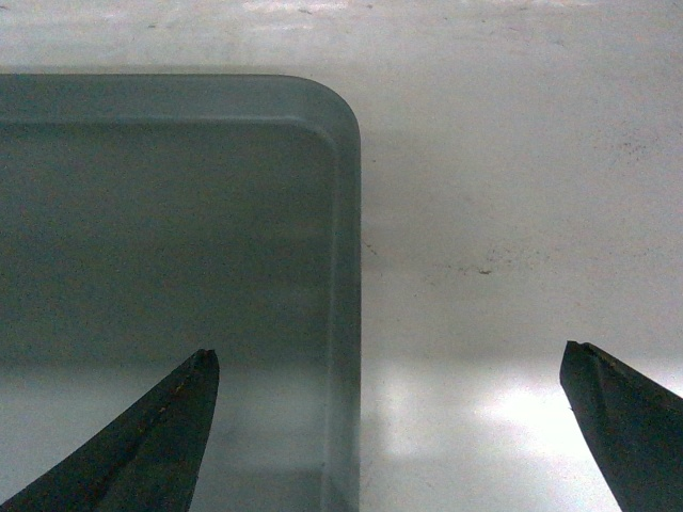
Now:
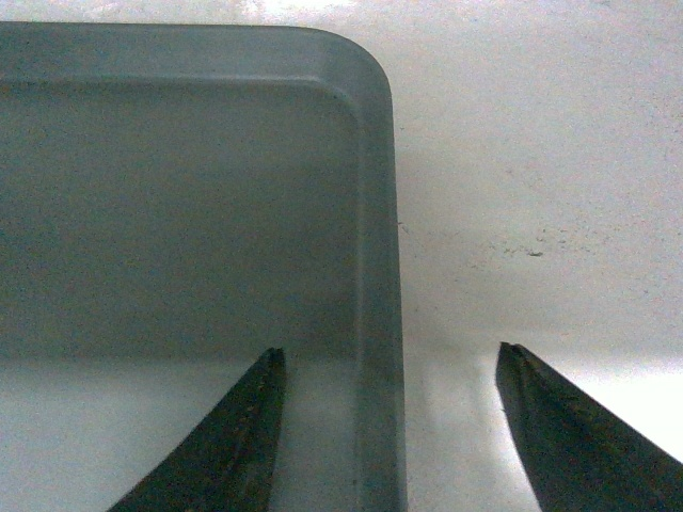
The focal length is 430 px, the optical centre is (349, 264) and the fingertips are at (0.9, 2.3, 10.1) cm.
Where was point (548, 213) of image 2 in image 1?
[497, 236]
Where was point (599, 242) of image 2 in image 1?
[540, 261]
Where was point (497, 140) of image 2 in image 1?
[457, 170]
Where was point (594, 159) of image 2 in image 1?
[541, 187]
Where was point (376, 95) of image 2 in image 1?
[347, 132]
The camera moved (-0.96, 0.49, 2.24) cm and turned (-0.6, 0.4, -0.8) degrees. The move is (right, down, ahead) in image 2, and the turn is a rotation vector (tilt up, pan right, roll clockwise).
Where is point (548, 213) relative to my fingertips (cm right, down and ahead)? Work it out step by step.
Match in image 1: (497, 236)
Lens distortion: small
With the camera's turn undone = (497, 236) rotated by (0.6, -0.4, 0.8) degrees = (494, 234)
Shift in x = 494 - 548 = -54 px
Pixels from centre = 494 - 349 = 145 px
Depth = (focal length × move right - pixels from centre × move ahead) / shift = (430 × (-0.96) - 145 × 2.24) / (-54) = (-412.8 - 324.8) / (-54) = -737.6 / (-54) = 13.7 cm
Right of the camera = (x - centre x) × depth / focal length = (548 - 349) × 13.7 / 430 = 6.3 cm
Down from the camera = (y - centre y) × depth / focal length = (213 - 264) × 13.7 / 430 = -1.6 cm
Offset = (right, down, depth) - fingertips = (6.3, -1.6, 13.7) - (0.9, 2.3, 10.1) = (5.4, -3.9, 3.6) cm
Is that point where the fingertips would close? no
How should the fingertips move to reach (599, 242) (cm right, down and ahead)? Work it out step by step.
Match in image 1: (540, 261)
Lens distortion: small
With the camera's turn undone = (540, 261) rotated by (0.6, -0.4, 0.8) degrees = (536, 259)
Shift in x = 536 - 599 = -63 px
Pixels from centre = 536 - 349 = 187 px
Depth = (focal length × move right - pixels from centre × move ahead) / shift = (430 × (-0.96) - 187 × 2.24) / (-63) = (-412.8 - 418.88) / (-63) = -831.68 / (-63) = 13.2 cm
Right of the camera = (x - centre x) × depth / focal length = (599 - 349) × 13.2 / 430 = 7.7 cm
Down from the camera = (y - centre y) × depth / focal length = (242 - 264) × 13.2 / 430 = -0.7 cm
Offset = (right, down, depth) - fingertips = (7.7, -0.7, 13.2) - (0.9, 2.3, 10.1) = (6.8, -3.0, 3.1) cm
Is that point where the fingertips would close? no
